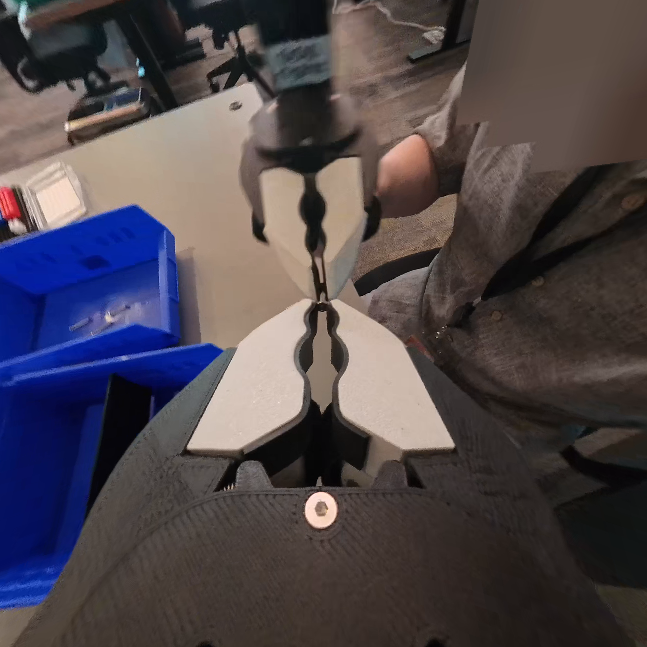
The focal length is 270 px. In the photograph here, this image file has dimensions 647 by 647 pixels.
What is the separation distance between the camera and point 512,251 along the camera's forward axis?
10.88 inches

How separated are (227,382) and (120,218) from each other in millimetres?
481

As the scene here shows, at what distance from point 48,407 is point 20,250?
25.4 centimetres

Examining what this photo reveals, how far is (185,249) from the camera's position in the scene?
1.641 ft

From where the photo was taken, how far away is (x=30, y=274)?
46.1cm

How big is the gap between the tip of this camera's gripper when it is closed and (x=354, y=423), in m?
0.083

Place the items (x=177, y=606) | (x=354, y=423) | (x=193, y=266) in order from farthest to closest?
(x=193, y=266) → (x=354, y=423) → (x=177, y=606)

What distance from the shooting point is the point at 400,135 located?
5.145ft

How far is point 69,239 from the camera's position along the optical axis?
431 mm

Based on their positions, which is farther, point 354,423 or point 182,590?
point 354,423

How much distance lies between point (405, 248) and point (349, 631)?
136.5 centimetres

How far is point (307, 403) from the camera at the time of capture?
75mm

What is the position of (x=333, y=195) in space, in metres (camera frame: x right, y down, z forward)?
(0.006, -0.075, 0.160)

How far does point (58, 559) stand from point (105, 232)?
1.444ft

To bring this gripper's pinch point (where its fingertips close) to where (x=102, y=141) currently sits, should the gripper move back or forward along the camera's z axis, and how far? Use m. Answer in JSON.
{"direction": "forward", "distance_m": 0.521}

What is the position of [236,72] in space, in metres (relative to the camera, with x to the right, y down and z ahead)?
(-0.552, -1.589, 1.721)

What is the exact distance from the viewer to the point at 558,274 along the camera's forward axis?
0.244m

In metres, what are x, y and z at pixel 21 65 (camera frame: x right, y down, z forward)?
(-1.627, -1.389, 1.463)

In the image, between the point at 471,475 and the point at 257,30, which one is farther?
the point at 257,30

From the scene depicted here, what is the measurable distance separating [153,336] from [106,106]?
1.735m

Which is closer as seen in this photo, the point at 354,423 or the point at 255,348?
the point at 354,423

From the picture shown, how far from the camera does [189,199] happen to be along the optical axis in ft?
1.799

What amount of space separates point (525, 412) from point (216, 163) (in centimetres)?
71.7

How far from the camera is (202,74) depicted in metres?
2.067

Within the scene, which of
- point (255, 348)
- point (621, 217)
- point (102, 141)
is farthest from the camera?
point (102, 141)

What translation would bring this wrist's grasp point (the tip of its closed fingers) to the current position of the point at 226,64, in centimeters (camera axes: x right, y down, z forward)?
(-64.1, -169.9, 164.8)

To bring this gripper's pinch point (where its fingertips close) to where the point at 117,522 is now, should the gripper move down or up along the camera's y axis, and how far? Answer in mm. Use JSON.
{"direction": "down", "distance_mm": 47}
